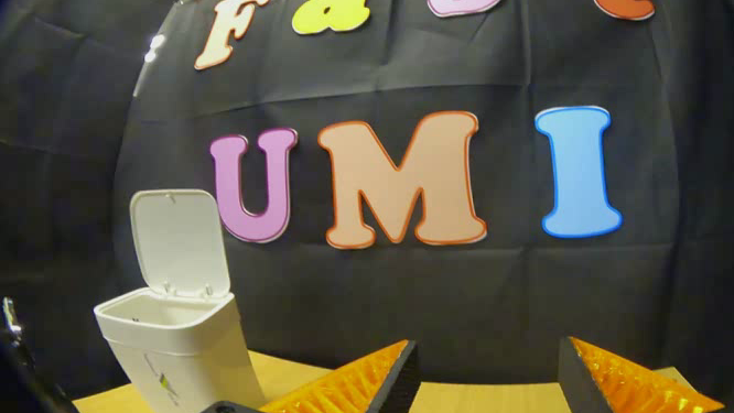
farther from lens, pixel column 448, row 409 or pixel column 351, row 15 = Pixel column 351, row 15
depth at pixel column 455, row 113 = 696 mm
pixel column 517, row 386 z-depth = 594 mm
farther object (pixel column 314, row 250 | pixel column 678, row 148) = Pixel column 314, row 250
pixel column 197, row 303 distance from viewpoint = 537 mm
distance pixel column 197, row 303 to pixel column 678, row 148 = 955 mm
